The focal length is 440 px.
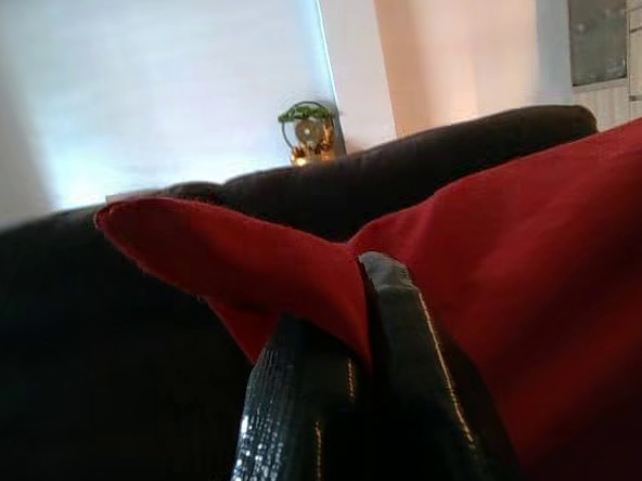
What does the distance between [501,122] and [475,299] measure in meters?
0.75

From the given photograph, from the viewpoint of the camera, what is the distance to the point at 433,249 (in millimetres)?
110

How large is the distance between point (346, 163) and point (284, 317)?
701mm

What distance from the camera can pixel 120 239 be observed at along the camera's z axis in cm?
6.4

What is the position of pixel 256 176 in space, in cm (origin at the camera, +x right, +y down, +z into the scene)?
(-11.2, -11.2, 76.5)

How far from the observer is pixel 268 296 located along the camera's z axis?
0.06 meters

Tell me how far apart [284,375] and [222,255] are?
0.063 ft

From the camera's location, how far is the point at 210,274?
6.5cm

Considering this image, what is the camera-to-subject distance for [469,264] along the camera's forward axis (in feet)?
0.34

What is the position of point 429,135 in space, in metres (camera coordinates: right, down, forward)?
(0.187, -0.180, 0.762)

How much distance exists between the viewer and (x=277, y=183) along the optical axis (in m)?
0.74

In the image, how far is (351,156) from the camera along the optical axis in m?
0.77

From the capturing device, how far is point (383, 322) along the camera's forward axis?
2.50 inches

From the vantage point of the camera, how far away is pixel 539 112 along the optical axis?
768 mm

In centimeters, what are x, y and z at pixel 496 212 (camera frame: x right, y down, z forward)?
(4.5, -0.7, 11.5)

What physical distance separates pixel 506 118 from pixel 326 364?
0.80m
